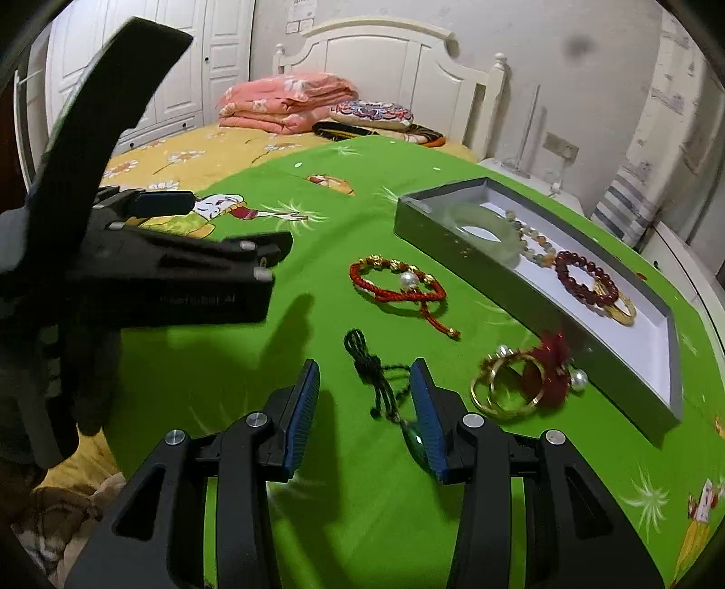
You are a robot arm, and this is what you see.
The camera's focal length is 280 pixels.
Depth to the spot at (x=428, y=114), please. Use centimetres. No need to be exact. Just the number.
121
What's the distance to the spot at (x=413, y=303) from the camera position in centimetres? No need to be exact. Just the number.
18
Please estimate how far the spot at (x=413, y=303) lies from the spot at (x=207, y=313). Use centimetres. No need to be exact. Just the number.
13
